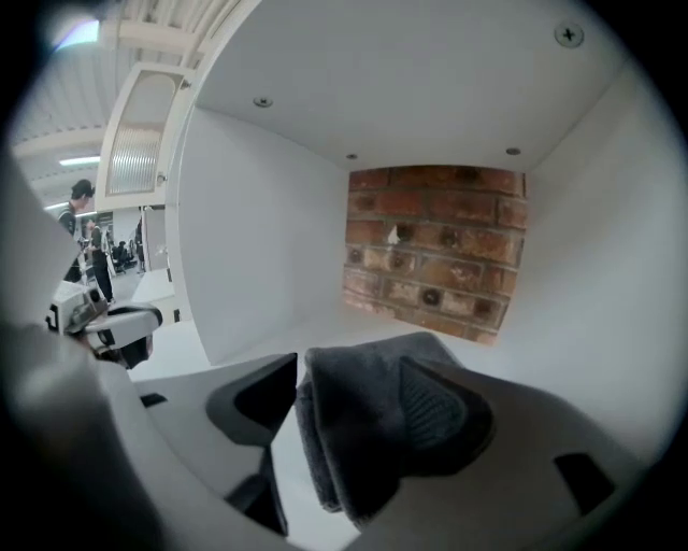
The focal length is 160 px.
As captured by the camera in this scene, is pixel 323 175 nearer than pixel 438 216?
Yes

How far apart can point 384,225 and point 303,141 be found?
0.700ft

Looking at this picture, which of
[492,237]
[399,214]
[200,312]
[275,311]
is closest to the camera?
[200,312]

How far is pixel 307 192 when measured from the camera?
0.183 meters

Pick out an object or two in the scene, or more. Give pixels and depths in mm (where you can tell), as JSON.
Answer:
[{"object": "brick wall", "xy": [436, 237], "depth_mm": 263}, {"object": "dark grey cloth", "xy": [333, 453]}]

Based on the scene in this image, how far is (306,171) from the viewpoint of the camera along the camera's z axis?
0.564 feet

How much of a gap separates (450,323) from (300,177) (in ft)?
1.147

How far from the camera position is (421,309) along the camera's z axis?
1.003 feet

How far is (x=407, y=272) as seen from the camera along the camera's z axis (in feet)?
1.006

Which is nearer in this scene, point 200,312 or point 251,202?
point 200,312

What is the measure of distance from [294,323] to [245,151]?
8.00 inches

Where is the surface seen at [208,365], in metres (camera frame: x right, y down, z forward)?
(-0.136, 0.088, 0.120)

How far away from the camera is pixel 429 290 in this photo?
29.0cm

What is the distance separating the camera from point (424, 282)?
293mm

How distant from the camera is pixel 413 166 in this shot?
0.831 feet

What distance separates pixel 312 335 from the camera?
201mm

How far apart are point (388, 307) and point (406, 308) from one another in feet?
0.133

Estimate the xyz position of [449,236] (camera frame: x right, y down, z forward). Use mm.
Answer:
(183, -70, 251)
